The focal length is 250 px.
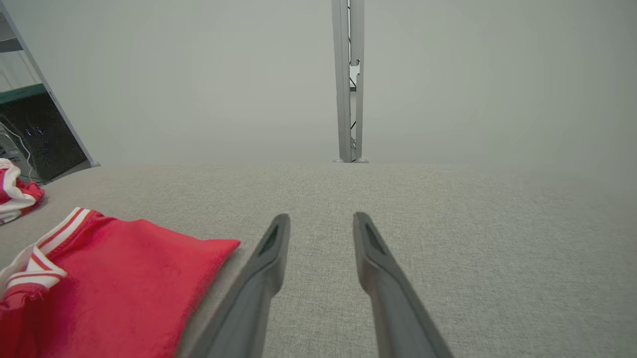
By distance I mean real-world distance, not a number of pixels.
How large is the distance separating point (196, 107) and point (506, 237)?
2.684 feet

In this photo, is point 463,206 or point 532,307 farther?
point 463,206

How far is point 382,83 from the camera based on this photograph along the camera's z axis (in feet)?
2.037

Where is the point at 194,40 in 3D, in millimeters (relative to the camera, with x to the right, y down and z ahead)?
(-327, -421, 641)

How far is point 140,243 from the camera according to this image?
0.250 m

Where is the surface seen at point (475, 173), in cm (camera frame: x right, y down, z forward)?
(24.7, -4.0, 38.3)

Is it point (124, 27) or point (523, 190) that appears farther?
point (124, 27)

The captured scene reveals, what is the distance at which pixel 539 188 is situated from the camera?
331 millimetres

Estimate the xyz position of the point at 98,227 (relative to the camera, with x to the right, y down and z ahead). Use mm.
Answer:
(-253, 34, 277)

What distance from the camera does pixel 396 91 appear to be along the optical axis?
624 millimetres

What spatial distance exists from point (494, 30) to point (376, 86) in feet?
0.877

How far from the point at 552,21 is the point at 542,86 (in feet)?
0.435

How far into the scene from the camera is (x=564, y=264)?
222mm

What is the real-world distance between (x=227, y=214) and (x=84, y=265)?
0.146 m

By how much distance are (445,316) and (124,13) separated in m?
0.964

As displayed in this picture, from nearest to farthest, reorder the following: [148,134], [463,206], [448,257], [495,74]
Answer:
[448,257]
[463,206]
[495,74]
[148,134]

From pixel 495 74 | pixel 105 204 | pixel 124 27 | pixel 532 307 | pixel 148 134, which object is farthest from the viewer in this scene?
pixel 148 134

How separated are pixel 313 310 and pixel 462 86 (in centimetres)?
63.2

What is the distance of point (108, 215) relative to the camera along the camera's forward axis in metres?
0.346

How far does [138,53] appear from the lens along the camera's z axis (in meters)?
0.687

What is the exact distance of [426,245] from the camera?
0.250 metres

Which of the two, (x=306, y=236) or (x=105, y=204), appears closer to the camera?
(x=306, y=236)

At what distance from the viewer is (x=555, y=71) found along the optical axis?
1.710ft
